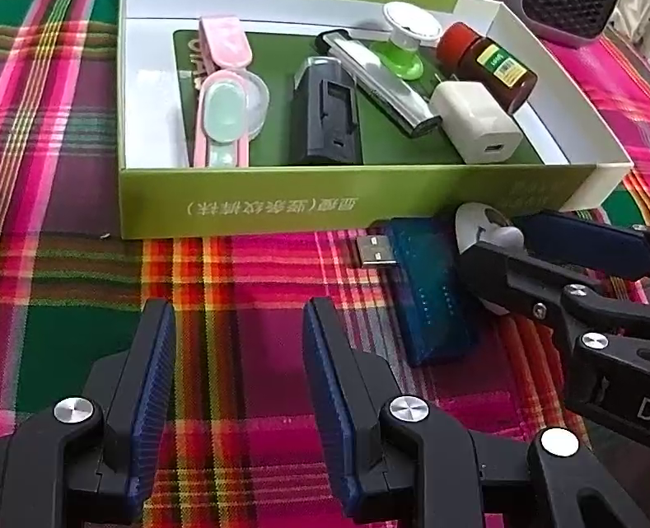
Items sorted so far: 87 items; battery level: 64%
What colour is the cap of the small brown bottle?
Red-orange
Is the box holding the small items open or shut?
Open
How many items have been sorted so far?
So far, 87 items have been sorted.
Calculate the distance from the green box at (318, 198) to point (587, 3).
Best guess: 326 millimeters.
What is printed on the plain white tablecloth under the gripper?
The cloth isn't plain white; it has a multicoloured plaid pattern.
